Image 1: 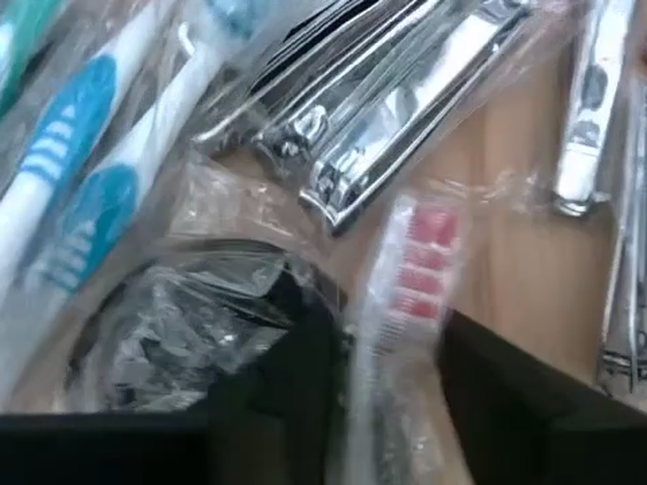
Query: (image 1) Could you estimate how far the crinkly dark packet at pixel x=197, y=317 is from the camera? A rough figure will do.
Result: 10 centimeters.
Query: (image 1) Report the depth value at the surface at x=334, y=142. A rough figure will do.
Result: 10 centimeters.
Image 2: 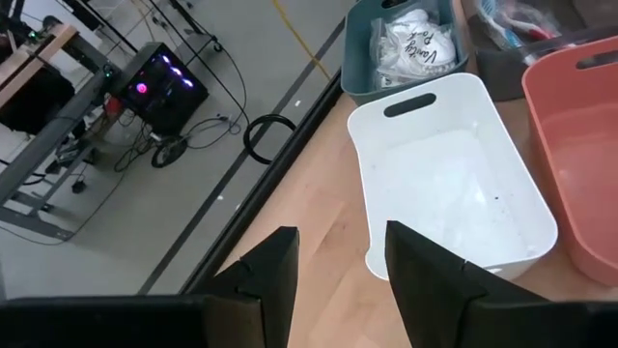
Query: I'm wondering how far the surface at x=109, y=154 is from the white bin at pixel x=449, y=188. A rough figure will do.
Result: 297 centimeters.
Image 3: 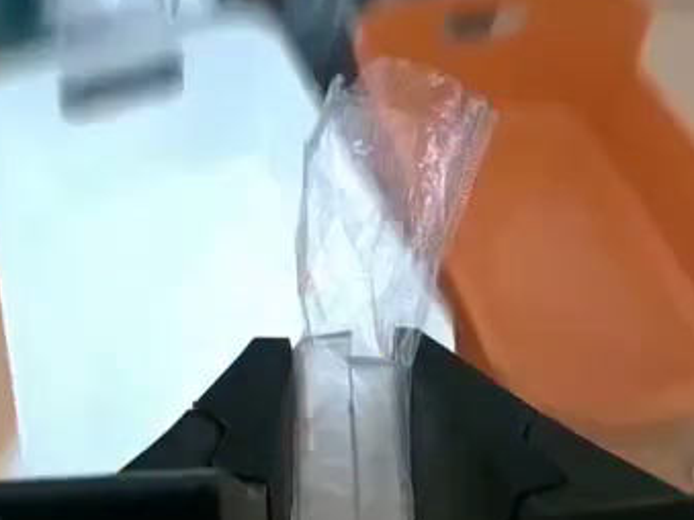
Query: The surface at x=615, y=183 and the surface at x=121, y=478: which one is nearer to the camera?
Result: The surface at x=121, y=478.
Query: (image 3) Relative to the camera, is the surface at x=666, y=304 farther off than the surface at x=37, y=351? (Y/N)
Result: Y.
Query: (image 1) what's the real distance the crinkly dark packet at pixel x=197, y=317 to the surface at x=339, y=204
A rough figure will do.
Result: 4 centimeters.
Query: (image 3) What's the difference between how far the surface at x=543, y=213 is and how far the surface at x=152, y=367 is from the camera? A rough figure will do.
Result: 6 centimeters.
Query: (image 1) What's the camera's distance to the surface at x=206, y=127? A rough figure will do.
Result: 10 centimeters.
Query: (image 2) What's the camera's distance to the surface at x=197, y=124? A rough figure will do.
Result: 225 centimeters.
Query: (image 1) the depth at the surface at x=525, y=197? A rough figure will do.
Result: 10 centimeters.
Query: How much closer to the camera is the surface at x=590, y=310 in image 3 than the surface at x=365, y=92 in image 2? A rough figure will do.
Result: 11 centimeters.
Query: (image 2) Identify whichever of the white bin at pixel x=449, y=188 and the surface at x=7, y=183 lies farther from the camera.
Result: The surface at x=7, y=183.
